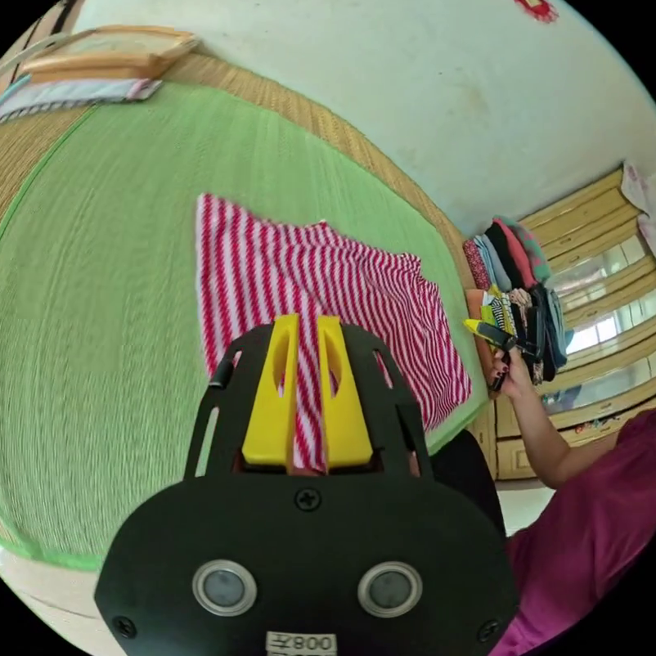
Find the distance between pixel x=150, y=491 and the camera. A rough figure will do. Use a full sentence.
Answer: Pixel x=150, y=491 appears at a camera distance of 16 cm.
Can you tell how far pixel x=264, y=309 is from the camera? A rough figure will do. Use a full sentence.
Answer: From where the picture was taken, pixel x=264, y=309 is about 30 cm away.
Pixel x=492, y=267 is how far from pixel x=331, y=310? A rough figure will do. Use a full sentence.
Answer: The Euclidean distance from pixel x=331, y=310 to pixel x=492, y=267 measures 156 cm.
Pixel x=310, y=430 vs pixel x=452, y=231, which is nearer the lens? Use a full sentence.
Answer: Of pixel x=310, y=430 and pixel x=452, y=231, the one in front from the camera's view is pixel x=310, y=430.
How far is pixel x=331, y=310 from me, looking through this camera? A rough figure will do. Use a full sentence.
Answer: The z-distance from the camera to pixel x=331, y=310 is 38 cm.
